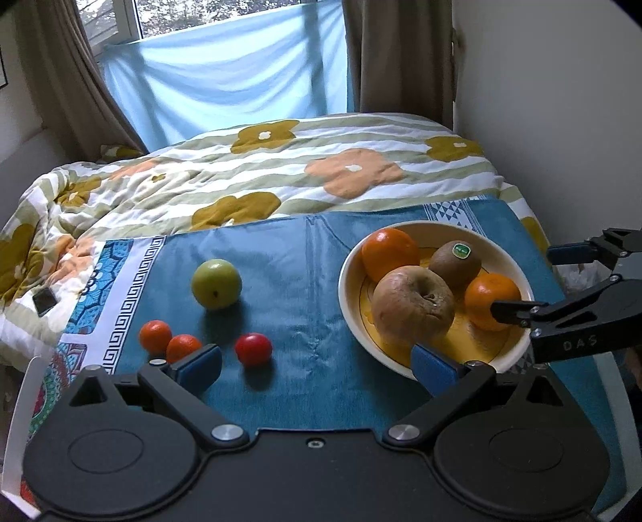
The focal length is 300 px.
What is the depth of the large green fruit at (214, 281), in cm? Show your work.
Physical span ≈ 5.1 cm
Edge pixels: (205, 262), (227, 306)
Span in the image = sqrt((227 - 205)^2 + (306 - 262)^2) = 49 px
Depth = focal length * physical span / span in the image = 300 * 5.1 / 49 = 31.2 cm
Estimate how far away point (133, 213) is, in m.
0.866
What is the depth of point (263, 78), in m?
1.264
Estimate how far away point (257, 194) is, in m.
0.799
